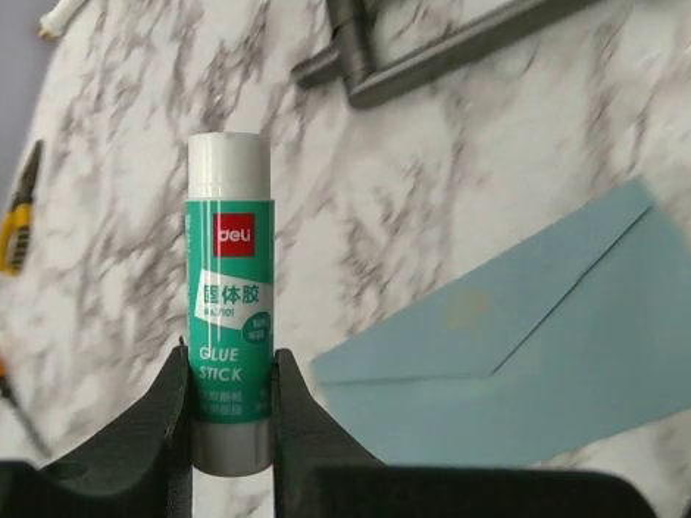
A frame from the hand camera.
**Question:** will need to grip the glue stick located at [231, 208], how wide is it
**Answer:** 1.8 cm

**Question:** how far is the glue stick located at [231, 208] from the envelope located at [587, 334] in real life
**Answer:** 25.3 cm

**Question:** What size is the glue stick located at [231, 208] along its longest edge?
**Answer:** 7.4 cm

